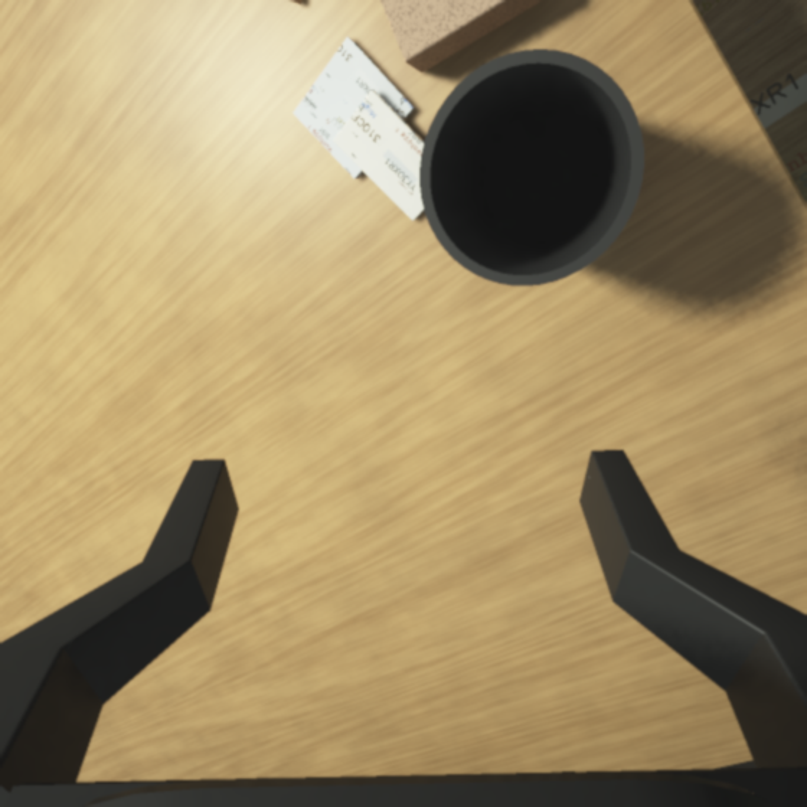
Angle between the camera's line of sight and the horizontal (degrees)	64
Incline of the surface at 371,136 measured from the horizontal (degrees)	9
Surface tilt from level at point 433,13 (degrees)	0
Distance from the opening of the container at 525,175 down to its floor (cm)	16
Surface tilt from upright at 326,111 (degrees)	90
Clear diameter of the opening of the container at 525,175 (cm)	8
